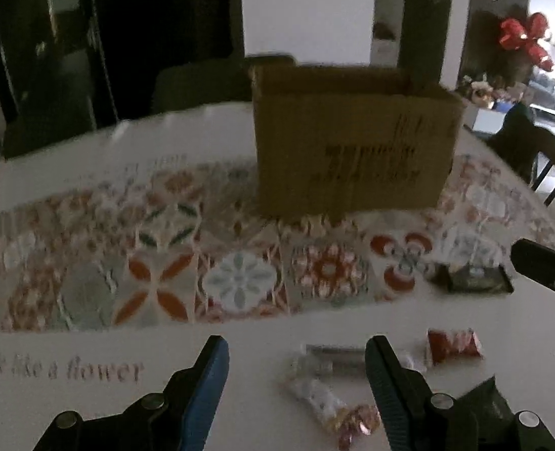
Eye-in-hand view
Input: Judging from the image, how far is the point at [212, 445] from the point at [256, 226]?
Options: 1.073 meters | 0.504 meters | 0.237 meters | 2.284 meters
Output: 0.237 meters
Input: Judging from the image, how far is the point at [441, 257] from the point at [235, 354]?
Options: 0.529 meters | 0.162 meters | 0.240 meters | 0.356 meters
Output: 0.240 meters
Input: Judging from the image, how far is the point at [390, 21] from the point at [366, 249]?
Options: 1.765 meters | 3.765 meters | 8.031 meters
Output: 3.765 meters
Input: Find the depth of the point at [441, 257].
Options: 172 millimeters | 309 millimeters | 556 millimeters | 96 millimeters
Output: 309 millimeters
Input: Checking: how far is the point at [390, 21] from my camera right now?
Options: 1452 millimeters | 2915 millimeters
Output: 2915 millimeters
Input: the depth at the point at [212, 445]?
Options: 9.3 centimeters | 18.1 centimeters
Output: 18.1 centimeters
